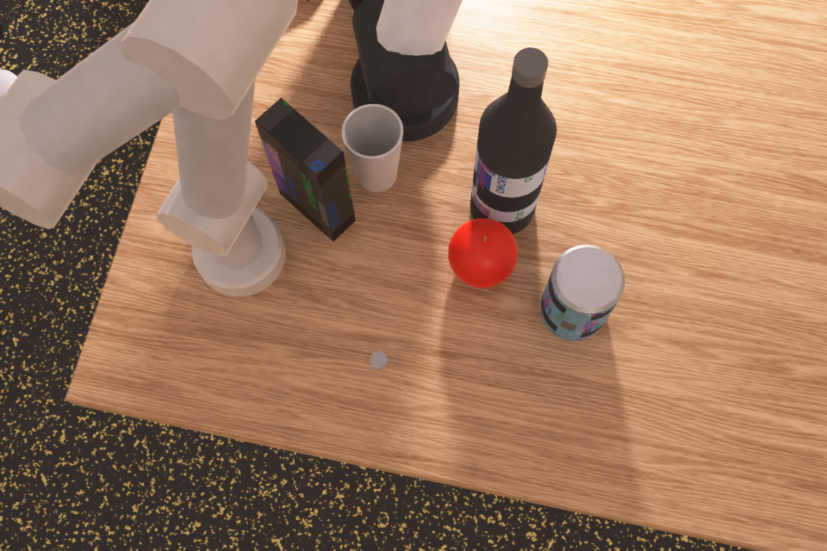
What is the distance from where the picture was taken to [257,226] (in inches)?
39.07

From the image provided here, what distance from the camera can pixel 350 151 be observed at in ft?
3.208

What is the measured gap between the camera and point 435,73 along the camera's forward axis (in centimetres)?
98.5

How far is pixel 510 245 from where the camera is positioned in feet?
3.232

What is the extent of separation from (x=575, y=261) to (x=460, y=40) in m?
0.372

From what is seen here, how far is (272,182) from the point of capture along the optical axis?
1081 mm

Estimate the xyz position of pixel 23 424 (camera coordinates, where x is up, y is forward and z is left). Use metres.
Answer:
(-0.295, 1.807, 0.773)

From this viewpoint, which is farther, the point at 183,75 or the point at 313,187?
the point at 313,187

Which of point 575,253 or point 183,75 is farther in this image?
point 575,253

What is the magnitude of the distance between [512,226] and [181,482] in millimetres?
1030

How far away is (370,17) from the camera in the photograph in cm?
100.2

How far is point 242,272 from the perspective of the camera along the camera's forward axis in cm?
100.6

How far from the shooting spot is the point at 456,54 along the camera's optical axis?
113.8cm

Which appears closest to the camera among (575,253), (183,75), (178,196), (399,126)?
(183,75)

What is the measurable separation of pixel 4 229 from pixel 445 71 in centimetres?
133.1

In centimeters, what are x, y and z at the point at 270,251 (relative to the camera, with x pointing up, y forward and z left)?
(2.6, 101.4, 16.0)

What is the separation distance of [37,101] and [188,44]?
154 mm

